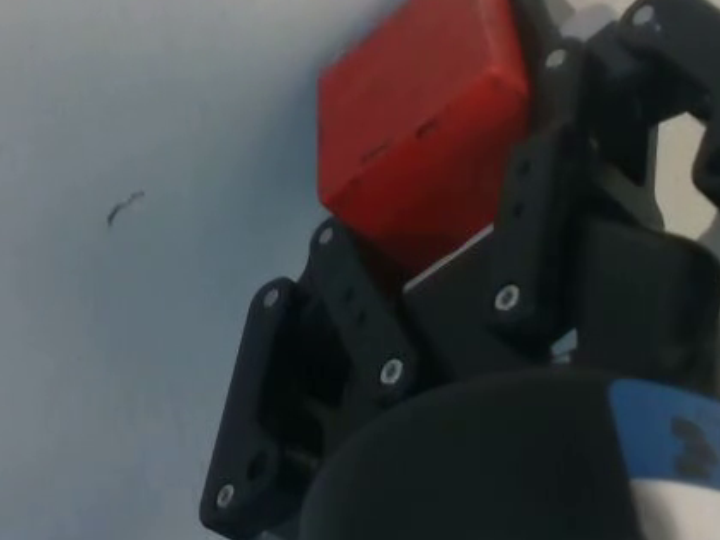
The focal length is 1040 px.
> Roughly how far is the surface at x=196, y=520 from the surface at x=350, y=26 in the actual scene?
21.4 centimetres.
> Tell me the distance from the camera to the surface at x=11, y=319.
32.7 centimetres.
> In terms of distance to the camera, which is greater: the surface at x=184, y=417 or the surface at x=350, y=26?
The surface at x=184, y=417.
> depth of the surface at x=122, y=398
35.2 centimetres.
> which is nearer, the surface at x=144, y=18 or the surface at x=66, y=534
The surface at x=144, y=18.
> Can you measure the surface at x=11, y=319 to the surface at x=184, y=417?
6.9 centimetres.
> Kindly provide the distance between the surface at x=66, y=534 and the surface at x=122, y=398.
8.1 centimetres.
